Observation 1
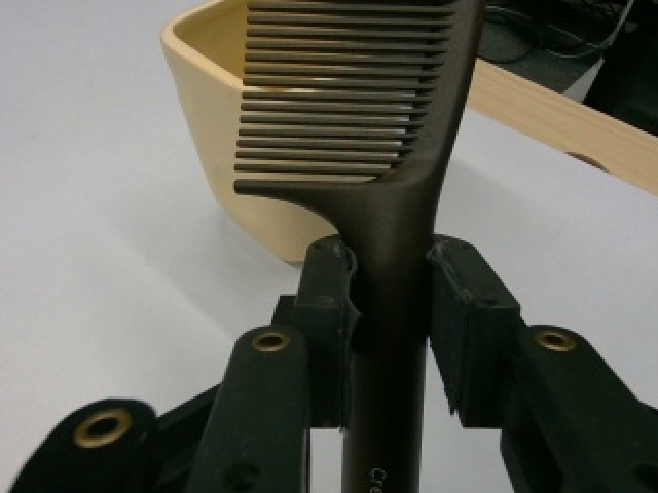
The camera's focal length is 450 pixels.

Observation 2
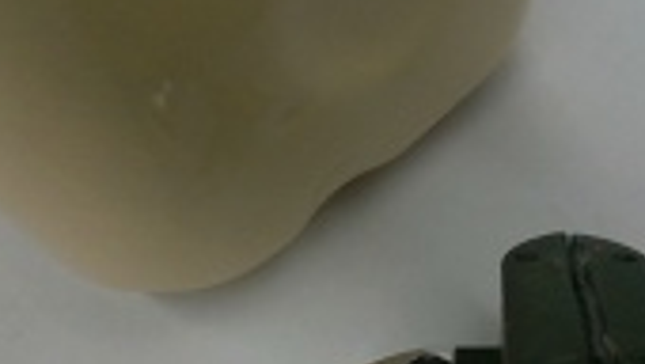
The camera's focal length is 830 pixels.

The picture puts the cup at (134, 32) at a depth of 7.3 cm.
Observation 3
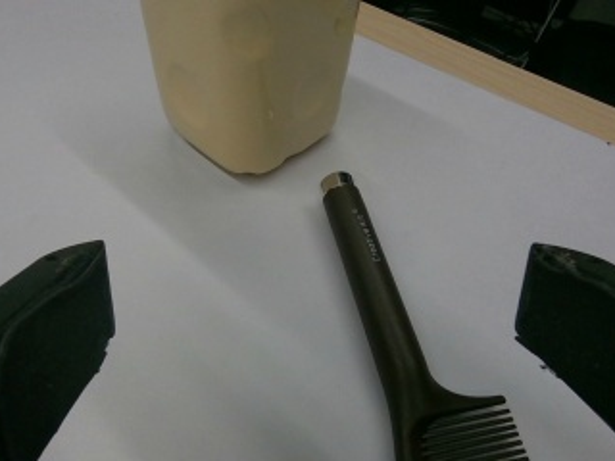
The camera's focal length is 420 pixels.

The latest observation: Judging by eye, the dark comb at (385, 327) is 16.2 cm from the camera.
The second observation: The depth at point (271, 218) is 10.8 cm.
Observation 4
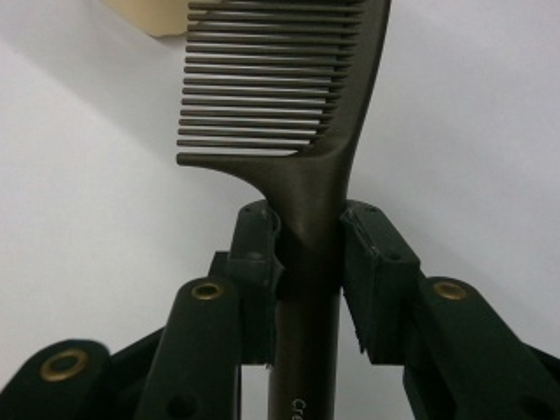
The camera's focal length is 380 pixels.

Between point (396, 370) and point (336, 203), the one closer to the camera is point (336, 203).
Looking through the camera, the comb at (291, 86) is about 7.7 cm away.
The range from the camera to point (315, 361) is 8.6 cm.
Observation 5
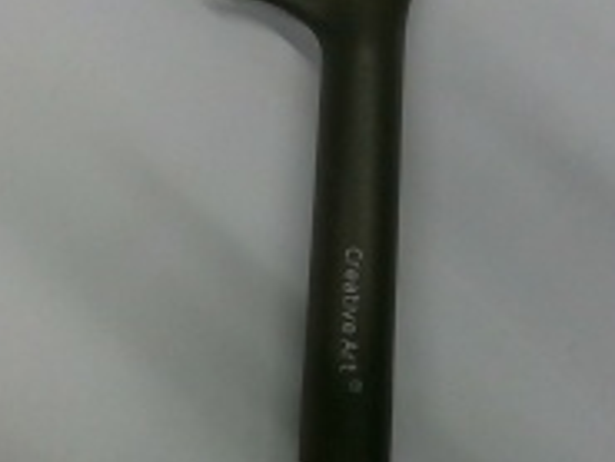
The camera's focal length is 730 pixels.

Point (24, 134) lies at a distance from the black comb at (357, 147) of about 7.4 cm.
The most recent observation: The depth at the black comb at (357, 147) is 15.2 cm.
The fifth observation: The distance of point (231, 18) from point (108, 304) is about 7.2 cm.
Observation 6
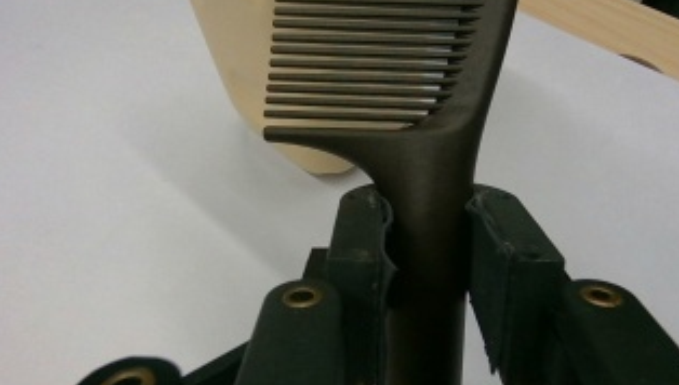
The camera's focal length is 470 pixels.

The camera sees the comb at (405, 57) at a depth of 7.8 cm.
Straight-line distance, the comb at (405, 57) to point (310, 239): 15.3 cm.
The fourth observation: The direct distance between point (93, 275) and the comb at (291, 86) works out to 13.5 cm.
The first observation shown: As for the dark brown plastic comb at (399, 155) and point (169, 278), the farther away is point (169, 278).
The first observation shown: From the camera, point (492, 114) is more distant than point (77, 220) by 8.3 cm.
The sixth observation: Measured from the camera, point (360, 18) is 7.8 cm away.
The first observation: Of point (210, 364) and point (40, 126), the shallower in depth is point (210, 364).
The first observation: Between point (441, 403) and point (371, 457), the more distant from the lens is point (441, 403).
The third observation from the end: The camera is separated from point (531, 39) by 19.2 cm.
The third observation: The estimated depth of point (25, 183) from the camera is 21.0 cm.
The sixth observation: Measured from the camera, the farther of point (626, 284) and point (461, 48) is point (626, 284).
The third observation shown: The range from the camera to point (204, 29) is 16.3 cm.
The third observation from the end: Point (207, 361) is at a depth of 5.2 cm.
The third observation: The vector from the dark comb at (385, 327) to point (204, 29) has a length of 13.7 cm.
